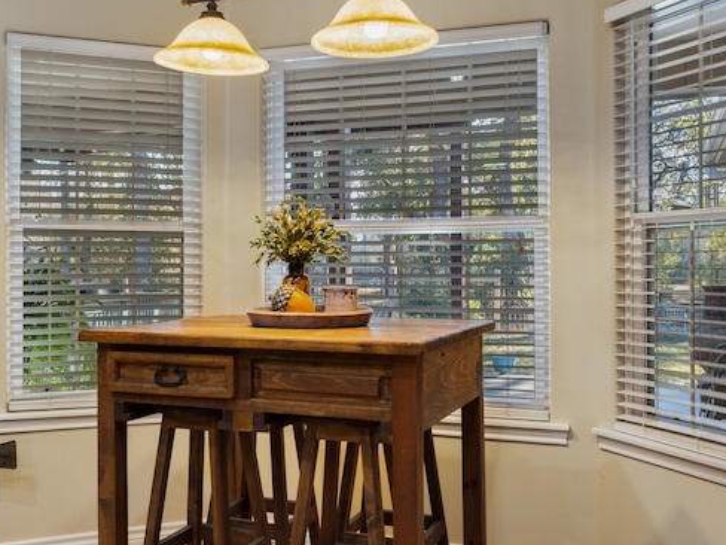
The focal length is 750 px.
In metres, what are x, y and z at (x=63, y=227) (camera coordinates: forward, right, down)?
(2.85, -1.17, -0.18)

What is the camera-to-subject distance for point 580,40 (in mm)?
2638

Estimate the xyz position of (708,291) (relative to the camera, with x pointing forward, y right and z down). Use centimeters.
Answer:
(233, 105, 6)

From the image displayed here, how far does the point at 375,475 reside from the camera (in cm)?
196

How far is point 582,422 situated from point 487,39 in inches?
55.4

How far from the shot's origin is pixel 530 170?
2.75m

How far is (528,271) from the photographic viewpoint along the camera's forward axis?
2763mm

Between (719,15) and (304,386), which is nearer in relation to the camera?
(304,386)

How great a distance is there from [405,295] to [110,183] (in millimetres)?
1243

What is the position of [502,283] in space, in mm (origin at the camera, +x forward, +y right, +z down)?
(2786, 510, 40)

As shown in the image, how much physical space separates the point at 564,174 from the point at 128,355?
63.4 inches

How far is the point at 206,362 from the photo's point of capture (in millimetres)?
1938

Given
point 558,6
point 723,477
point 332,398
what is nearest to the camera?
point 332,398

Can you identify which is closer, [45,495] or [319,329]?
[319,329]

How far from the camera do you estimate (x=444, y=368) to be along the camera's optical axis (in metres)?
2.02

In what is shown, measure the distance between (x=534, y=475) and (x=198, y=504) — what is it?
1193 millimetres

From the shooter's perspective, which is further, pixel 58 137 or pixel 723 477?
pixel 58 137

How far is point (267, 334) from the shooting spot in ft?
6.36

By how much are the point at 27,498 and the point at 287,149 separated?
169 cm

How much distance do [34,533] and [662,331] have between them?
239cm

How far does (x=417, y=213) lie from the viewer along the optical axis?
9.43 ft

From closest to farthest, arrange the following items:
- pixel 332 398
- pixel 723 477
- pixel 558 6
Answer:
pixel 332 398, pixel 723 477, pixel 558 6

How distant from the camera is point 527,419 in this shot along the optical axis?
9.01ft
